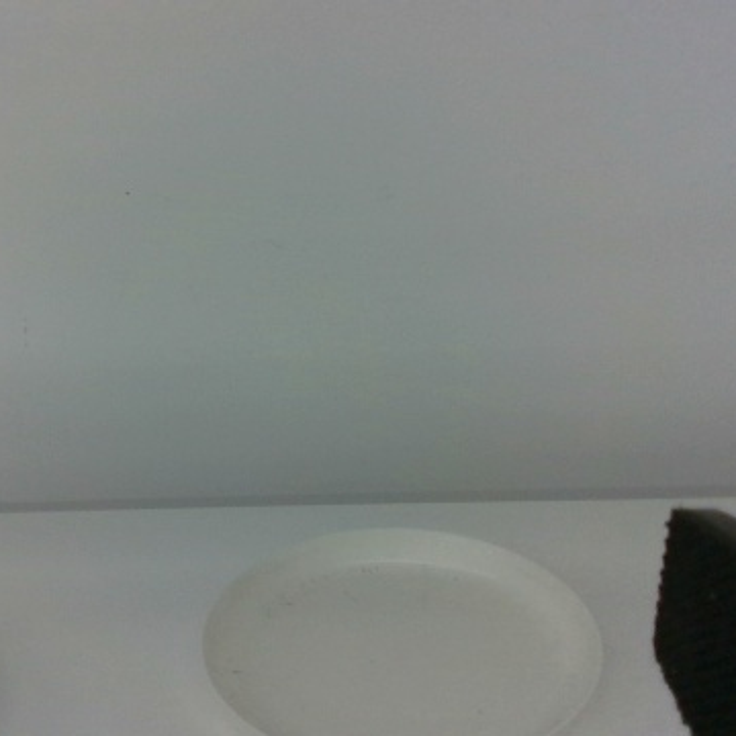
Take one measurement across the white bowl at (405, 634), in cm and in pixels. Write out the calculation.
True size ≈ 19.7 cm
Edges: (205, 631), (598, 631)
Apparent size = 598 - 205 = 393 px
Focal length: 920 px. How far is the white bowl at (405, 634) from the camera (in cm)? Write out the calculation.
Distance = focal length × true size / apparent size = 920 × 19.7 / 393 = 46.1 cm
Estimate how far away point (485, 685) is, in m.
0.44
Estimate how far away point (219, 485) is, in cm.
67.4
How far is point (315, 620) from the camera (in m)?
0.49
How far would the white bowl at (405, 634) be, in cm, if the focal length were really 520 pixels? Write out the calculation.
Distance = focal length × true size / apparent size = 520 × 19.7 / 393 = 26.1 cm
